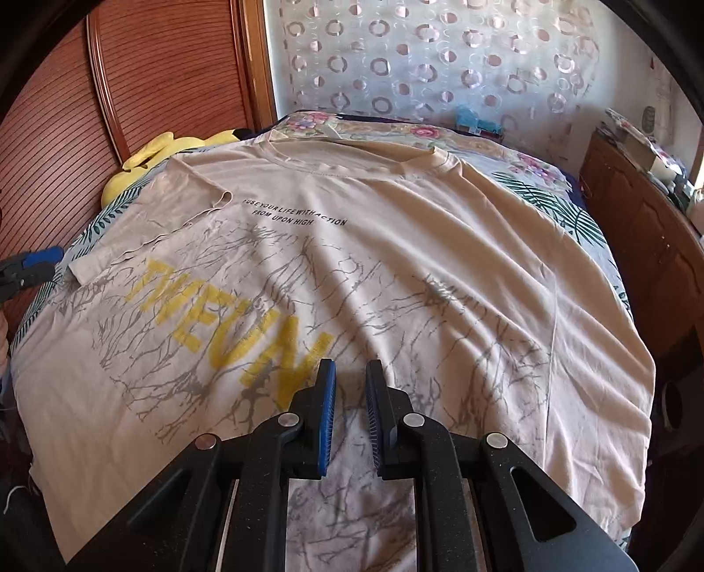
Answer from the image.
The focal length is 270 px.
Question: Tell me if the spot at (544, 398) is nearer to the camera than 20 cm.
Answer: yes

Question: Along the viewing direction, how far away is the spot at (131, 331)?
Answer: 15.5 cm

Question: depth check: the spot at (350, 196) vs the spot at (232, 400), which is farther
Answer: the spot at (350, 196)

